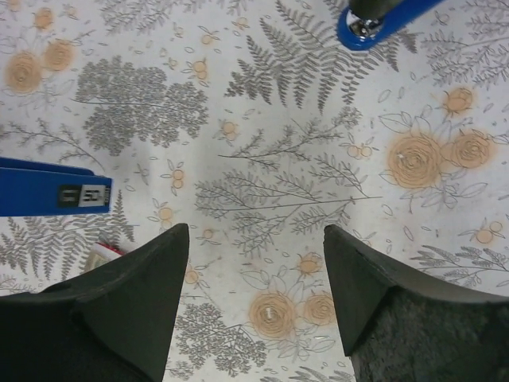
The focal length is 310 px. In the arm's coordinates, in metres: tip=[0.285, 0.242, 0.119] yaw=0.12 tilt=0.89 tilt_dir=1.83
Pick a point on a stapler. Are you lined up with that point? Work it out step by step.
Stapler: at (361, 13)
Where the gripper would land if it went straight down: (281, 216)
Offset right in the picture ~ 0.059 m
Offset up in the picture ~ 0.140 m
Picture right, in the arm's axes = (cos(yaw), sin(yaw)) = (cos(0.12), sin(0.12)) = (0.993, 0.120)
Picture up, in the arm's axes = (-sin(yaw), cos(yaw)) = (-0.120, 0.993)
Move = offset right * picture right + offset up * picture up = 0.059 * (0.993, 0.120) + 0.140 * (-0.120, 0.993) = (0.042, 0.146) m
Target = tip + move = (0.285, 0.242) + (0.042, 0.146) = (0.327, 0.388) m
Distance to move = sqrt(0.042**2 + 0.146**2) = 0.152 m
Lined up (within 0.02 m)? 0.152 >= 0.02, so no
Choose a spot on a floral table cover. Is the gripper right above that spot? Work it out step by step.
Floral table cover: at (234, 123)
Where the gripper would land if it went straight down: (281, 216)
Offset right in the picture ~ -0.040 m
Offset up in the picture ~ 0.079 m
Picture right, in the arm's axes = (cos(yaw), sin(yaw)) = (cos(0.12), sin(0.12)) = (0.993, 0.120)
Picture up, in the arm's axes = (-sin(yaw), cos(yaw)) = (-0.120, 0.993)
Move = offset right * picture right + offset up * picture up = -0.040 * (0.993, 0.120) + 0.079 * (-0.120, 0.993) = (-0.049, 0.074) m
Target = tip + move = (0.285, 0.242) + (-0.049, 0.074) = (0.236, 0.316) m
Distance to move = sqrt((-0.049)**2 + 0.074**2) = 0.089 m
Lined up (within 0.02 m)? 0.089 >= 0.02, so no
